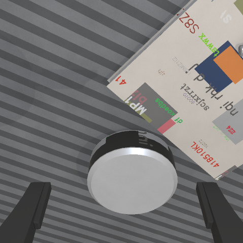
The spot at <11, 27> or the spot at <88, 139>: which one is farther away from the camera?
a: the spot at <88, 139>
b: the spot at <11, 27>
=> a
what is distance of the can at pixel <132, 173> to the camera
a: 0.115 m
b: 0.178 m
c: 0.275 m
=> c
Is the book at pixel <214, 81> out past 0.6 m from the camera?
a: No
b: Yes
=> a
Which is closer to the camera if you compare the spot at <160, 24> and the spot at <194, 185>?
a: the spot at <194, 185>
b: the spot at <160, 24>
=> b
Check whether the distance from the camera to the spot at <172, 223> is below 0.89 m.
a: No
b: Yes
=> b
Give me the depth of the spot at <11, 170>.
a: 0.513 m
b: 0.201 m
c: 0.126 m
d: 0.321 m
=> d
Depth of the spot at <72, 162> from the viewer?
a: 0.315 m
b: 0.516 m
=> a
